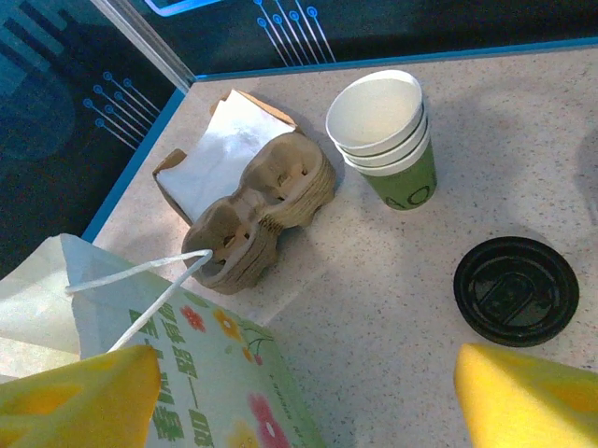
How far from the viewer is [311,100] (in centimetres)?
60.5

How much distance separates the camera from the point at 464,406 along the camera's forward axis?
0.291 ft

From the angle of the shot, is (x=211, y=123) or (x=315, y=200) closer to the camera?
(x=315, y=200)

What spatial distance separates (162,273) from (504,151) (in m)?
0.507

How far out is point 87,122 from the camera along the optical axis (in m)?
0.759

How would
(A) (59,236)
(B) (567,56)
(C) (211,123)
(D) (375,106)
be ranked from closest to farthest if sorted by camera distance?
(A) (59,236), (D) (375,106), (B) (567,56), (C) (211,123)

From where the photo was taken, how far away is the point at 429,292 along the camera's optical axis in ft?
1.212

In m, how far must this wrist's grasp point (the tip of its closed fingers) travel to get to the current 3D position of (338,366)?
0.309

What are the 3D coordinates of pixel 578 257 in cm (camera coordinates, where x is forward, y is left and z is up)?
(32.1, -24.7, -2.6)

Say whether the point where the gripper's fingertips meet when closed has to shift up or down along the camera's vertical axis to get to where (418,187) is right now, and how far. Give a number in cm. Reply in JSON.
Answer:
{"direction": "up", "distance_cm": 7.6}

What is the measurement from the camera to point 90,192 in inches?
31.05

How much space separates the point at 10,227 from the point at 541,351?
851 mm

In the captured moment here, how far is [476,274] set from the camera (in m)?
0.324

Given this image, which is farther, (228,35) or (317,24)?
(228,35)

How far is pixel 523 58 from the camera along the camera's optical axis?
0.444m

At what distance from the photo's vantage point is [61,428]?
0.058m

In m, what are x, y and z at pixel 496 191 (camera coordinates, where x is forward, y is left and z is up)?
(0.384, -0.207, 0.038)

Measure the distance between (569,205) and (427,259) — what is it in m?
0.140

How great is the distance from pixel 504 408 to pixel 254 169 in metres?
0.426

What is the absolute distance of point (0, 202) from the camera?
66.9 cm

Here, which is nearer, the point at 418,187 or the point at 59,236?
the point at 59,236

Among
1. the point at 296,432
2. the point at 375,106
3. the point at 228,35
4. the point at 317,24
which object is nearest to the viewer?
the point at 296,432

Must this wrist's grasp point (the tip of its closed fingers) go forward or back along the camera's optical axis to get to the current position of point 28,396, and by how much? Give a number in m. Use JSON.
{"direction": "back", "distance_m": 0.023}

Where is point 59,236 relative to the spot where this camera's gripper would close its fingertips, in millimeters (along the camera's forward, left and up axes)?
(146, 160, 29)

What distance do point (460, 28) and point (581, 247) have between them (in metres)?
0.332

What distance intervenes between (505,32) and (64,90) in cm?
77.2

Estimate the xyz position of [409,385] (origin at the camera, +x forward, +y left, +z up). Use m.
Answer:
(0.339, -0.102, -0.147)
